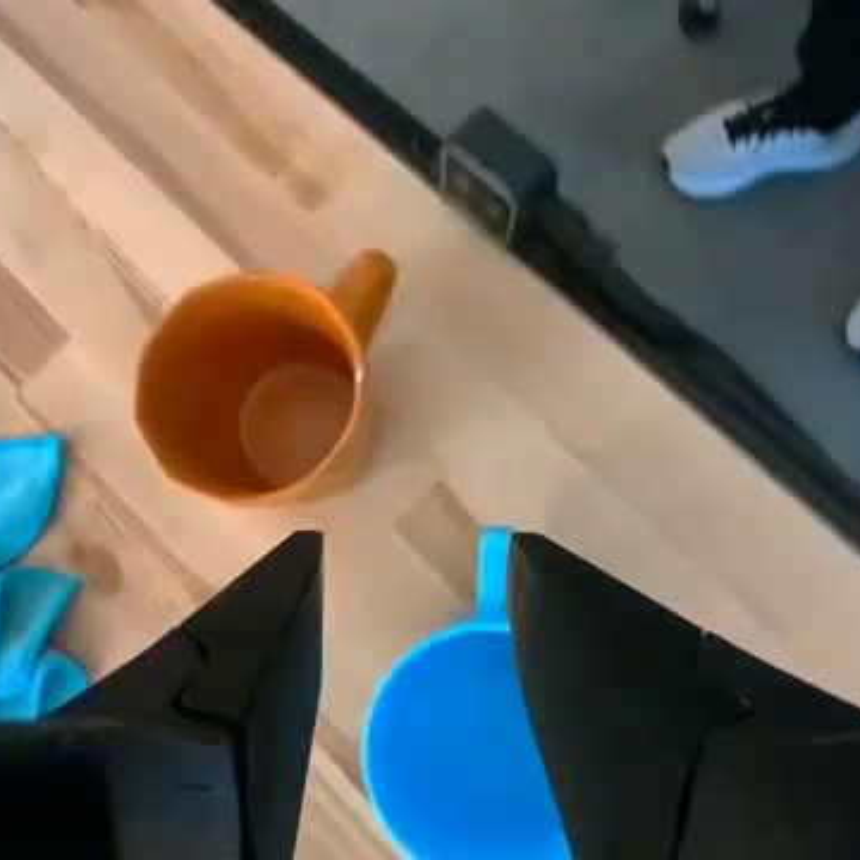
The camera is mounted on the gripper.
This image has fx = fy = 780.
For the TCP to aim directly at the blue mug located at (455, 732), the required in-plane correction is 0.02 m right and 0.14 m down.
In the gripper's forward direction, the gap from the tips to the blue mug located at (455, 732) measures 0.13 m.
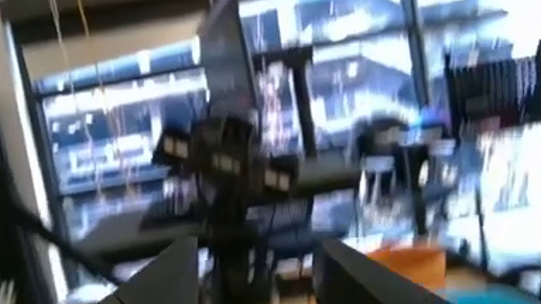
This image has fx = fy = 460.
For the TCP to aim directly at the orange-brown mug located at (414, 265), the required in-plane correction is 0.17 m right and 0.17 m down.
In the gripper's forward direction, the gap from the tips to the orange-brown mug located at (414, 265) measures 0.27 m.
